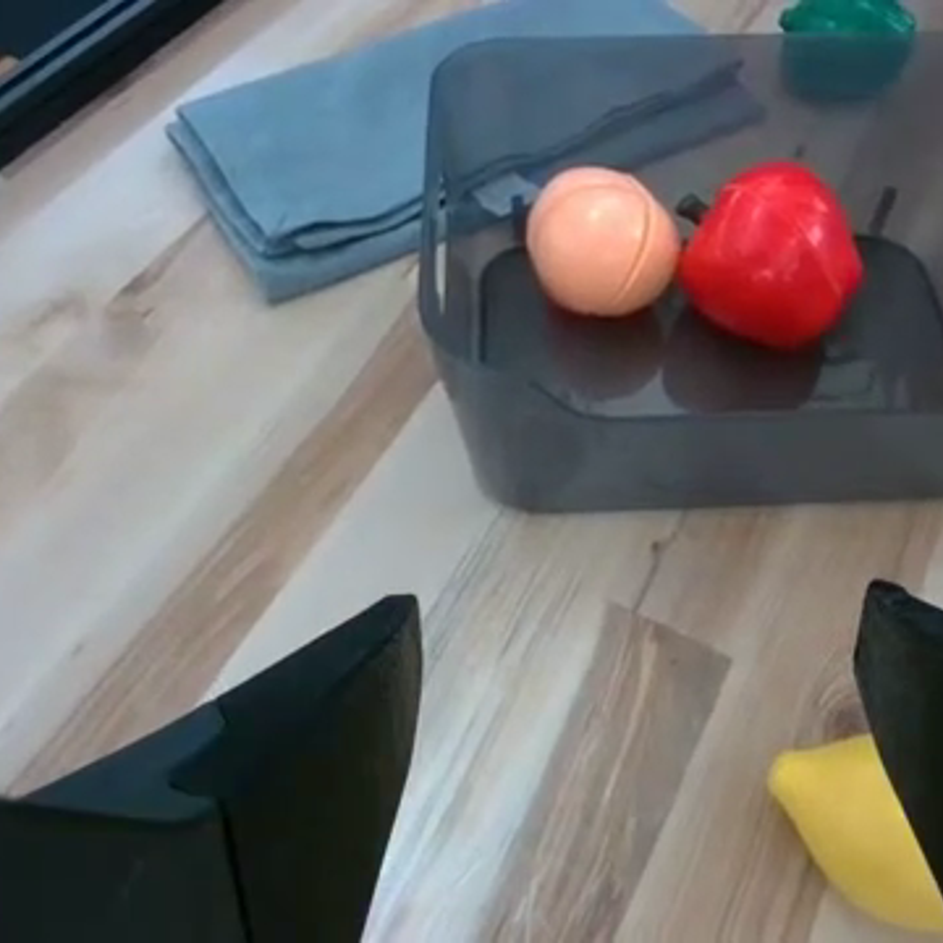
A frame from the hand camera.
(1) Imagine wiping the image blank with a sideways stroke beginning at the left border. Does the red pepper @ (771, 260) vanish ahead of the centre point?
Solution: no
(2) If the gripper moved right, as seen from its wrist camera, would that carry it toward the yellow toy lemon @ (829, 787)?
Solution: yes
